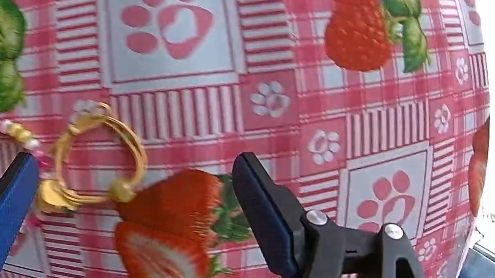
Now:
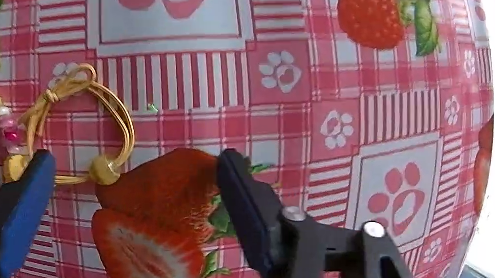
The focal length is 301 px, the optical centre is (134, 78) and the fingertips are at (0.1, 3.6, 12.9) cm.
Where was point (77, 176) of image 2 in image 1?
[100, 195]
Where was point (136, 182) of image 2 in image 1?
[149, 199]
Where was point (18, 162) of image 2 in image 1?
[50, 186]
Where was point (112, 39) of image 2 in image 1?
[122, 79]
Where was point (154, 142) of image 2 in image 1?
[163, 165]
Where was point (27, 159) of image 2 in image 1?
[56, 183]
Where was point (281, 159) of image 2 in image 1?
[273, 175]
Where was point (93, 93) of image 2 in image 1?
[109, 126]
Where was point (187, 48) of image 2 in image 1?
[187, 84]
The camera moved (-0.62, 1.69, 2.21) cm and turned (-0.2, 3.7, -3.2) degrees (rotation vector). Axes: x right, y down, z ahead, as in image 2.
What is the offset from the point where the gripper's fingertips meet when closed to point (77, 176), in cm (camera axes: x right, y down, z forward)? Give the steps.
Same point in image 1: (100, 195)
Lens distortion: too large to triangulate
Depth ≈ 12.5 cm
Right of the camera ≈ -2.5 cm
Down from the camera ≈ 4.3 cm
From the fingertips = (right, down, depth) - fingertips = (-2.5, 4.3, 12.5) - (0.1, 3.6, 12.9) = (-2.6, 0.7, -0.4) cm
Between the fingers? maybe
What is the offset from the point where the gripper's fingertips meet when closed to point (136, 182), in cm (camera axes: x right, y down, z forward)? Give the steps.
Same point in image 1: (149, 199)
Lens distortion: too large to triangulate
Depth ≈ 12.9 cm
Right of the camera = (x - centre x) * depth / focal length = (136 - 134) * 12.9 / 301 = 0.1 cm
Down from the camera = (y - centre y) * depth / focal length = (182 - 78) * 12.9 / 301 = 4.5 cm
From the fingertips = (right, down, depth) - fingertips = (0.1, 4.5, 12.9) - (0.1, 3.6, 12.9) = (0.0, 0.9, 0.0) cm
Between the fingers? yes
